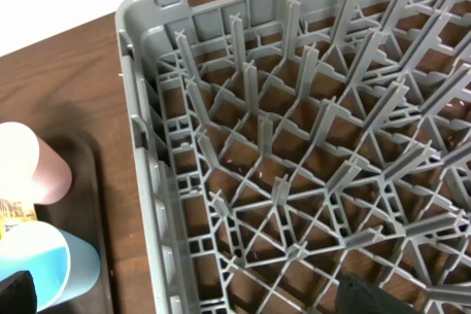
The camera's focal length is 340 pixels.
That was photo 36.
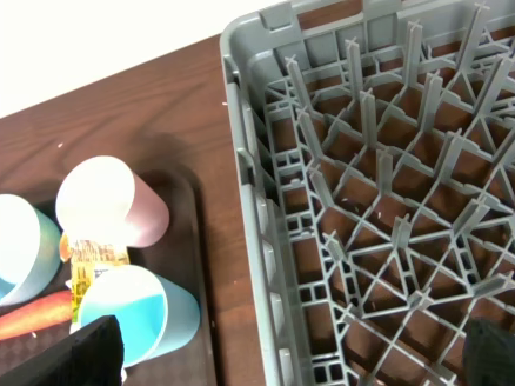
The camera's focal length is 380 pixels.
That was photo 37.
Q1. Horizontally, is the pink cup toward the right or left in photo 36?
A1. Left

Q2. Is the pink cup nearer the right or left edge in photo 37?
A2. Left

